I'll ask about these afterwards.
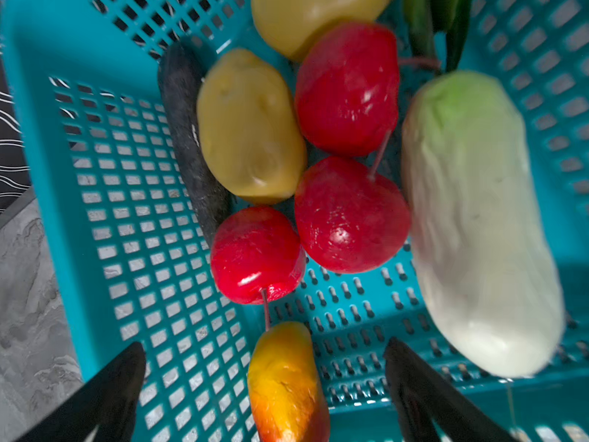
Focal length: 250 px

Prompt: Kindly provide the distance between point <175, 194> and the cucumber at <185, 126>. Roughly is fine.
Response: 49mm

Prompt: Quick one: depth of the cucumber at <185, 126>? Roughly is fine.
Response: 168mm

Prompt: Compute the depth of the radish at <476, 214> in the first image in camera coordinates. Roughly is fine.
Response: 113mm

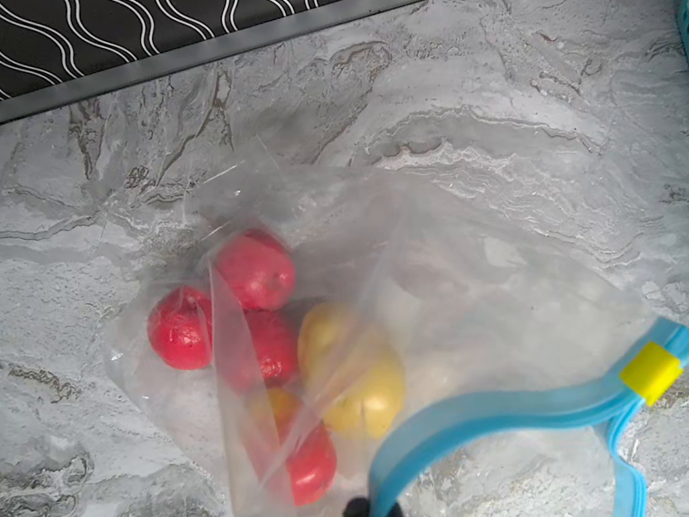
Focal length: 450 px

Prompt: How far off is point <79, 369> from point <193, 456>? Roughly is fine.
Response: 124mm

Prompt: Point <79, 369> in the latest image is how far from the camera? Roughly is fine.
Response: 394mm

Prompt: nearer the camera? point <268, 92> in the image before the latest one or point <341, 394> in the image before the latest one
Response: point <268, 92> in the image before the latest one

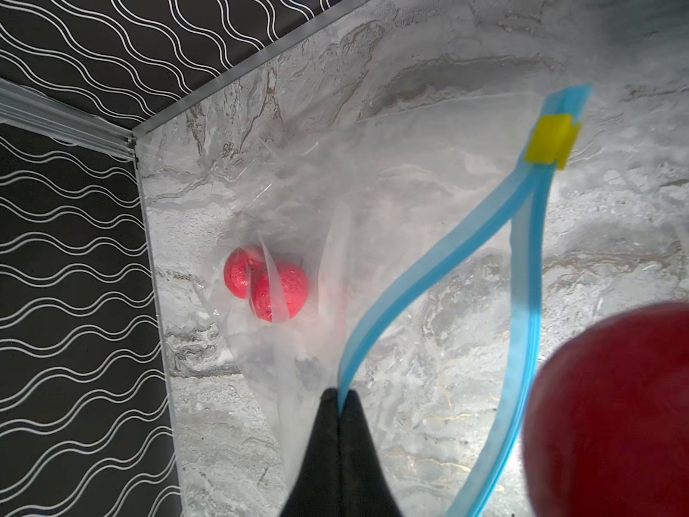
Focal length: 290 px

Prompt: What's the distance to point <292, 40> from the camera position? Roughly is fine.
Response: 378mm

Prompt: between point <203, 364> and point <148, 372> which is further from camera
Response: point <148, 372>

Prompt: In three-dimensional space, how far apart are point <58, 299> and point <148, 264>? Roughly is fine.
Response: 133mm

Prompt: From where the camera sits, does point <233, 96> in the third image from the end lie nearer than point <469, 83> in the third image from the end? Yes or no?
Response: no

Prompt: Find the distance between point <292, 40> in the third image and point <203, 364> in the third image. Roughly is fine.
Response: 432mm

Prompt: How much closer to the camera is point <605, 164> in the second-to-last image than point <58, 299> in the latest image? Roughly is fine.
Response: 51mm

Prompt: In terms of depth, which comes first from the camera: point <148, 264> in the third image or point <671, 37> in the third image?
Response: point <671, 37> in the third image

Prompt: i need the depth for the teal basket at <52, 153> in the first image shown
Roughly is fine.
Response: 121mm

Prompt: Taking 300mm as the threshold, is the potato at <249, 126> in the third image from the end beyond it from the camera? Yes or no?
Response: no

